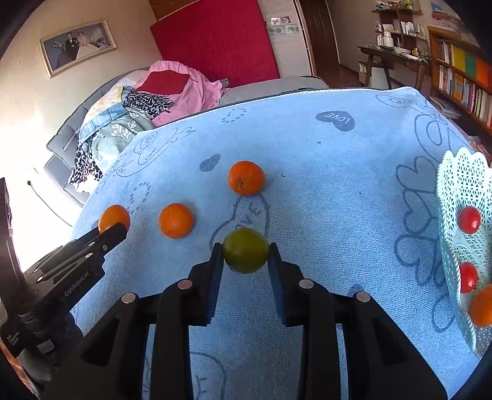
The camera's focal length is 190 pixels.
What width must the gripper clear to close on the green fruit at (245, 247)? -> That'd be about 2.7 cm.
